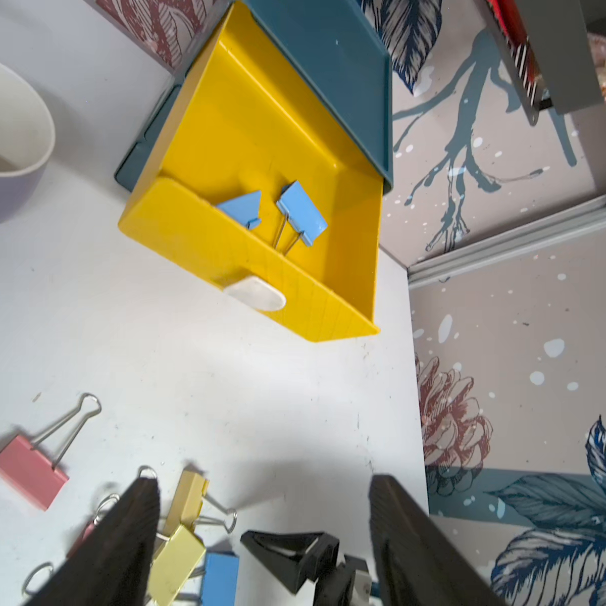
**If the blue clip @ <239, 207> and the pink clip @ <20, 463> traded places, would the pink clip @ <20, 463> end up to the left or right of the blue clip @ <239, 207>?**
right

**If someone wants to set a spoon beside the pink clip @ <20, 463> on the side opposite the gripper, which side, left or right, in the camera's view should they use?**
left

